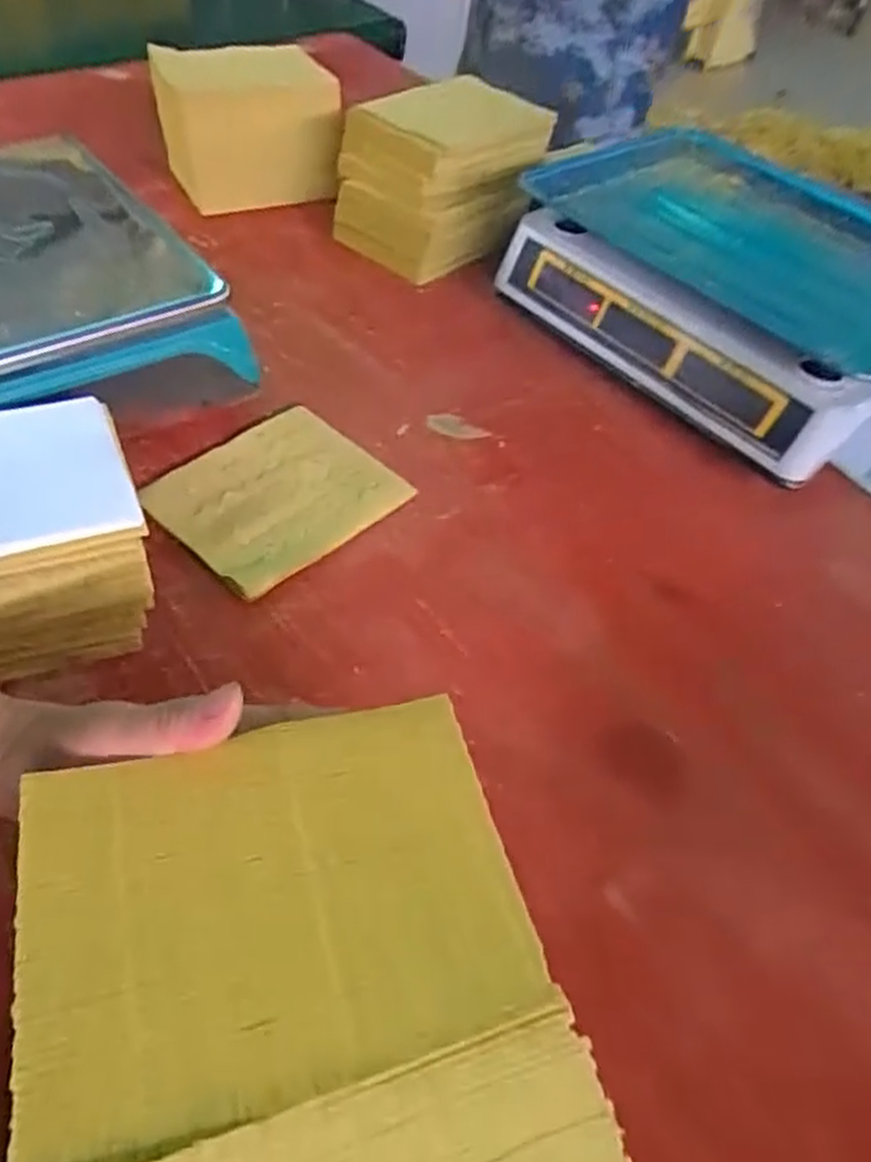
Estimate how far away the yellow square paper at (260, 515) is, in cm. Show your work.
Endpoints: (139, 495), (415, 491)
Actual size ~ 19.5 cm
Apparent size = sqrt((415 - 139)**2 + (495 - 491)**2) = 276 px
Focal length ~ 770 px
Distance from the camera = focal length * actual size / apparent size = 770 * 19.5 / 276 = 54.4 cm
